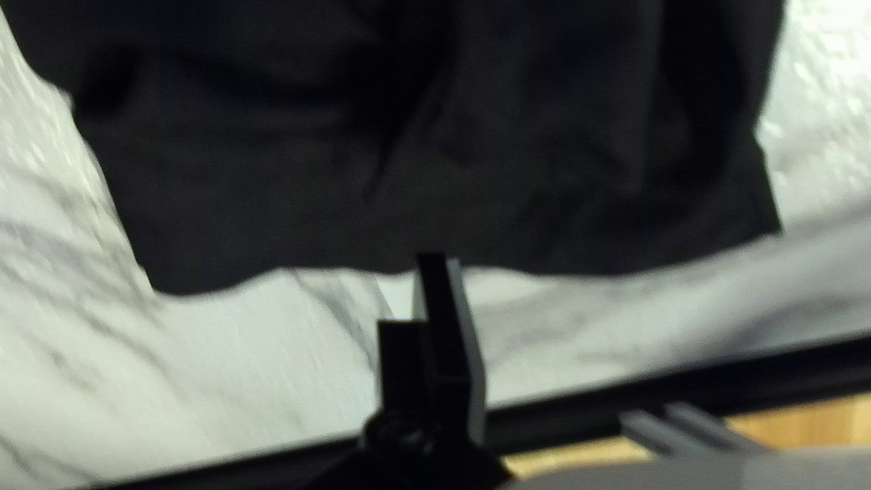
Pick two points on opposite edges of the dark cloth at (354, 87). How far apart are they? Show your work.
Actual size ≈ 20.1 cm
Endpoints: (60, 87), (764, 87)
Size in pixels = 764 − 60 = 704 px
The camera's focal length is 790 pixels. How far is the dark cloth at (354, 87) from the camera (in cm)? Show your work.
Distance from the camera = focal length × actual size / size in pixels = 790 × 20.1 / 704 = 22.6 cm
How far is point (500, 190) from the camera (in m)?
0.261
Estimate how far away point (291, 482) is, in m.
0.396
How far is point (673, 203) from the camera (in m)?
0.254
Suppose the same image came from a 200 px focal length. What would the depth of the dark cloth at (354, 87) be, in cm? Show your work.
Distance from the camera = focal length × actual size / size in pixels = 200 × 20.1 / 704 = 5.7 cm
